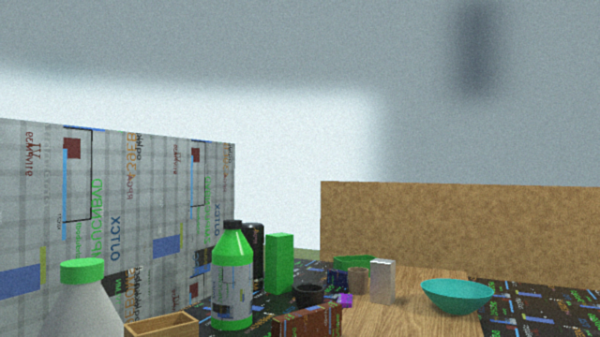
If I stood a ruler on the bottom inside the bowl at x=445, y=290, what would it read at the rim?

3.8 cm

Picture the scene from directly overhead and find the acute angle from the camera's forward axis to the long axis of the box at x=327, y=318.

50 deg

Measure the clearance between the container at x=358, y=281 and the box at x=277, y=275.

10.9 cm

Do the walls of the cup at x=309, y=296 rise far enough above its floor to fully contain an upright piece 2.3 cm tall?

yes

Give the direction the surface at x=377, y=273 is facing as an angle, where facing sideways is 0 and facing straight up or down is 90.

0 deg

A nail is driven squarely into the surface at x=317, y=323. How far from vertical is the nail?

90 deg

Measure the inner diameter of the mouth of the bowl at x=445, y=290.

11.7 cm

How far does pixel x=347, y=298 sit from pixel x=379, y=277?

7.0 cm

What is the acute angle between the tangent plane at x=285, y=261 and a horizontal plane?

90 deg

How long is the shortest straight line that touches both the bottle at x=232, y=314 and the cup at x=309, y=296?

7.9 cm

